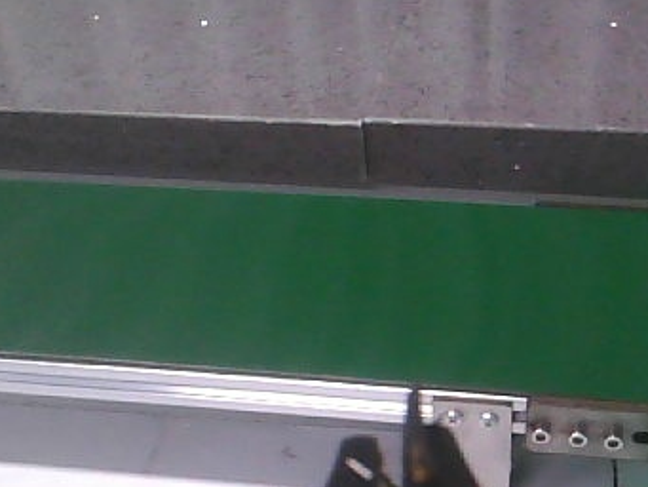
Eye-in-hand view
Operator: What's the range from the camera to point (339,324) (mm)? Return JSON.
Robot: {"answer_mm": 425}
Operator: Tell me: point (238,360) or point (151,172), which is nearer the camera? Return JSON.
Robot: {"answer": "point (238,360)"}
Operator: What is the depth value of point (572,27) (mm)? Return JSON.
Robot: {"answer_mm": 645}
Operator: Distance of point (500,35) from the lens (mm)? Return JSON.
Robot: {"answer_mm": 639}
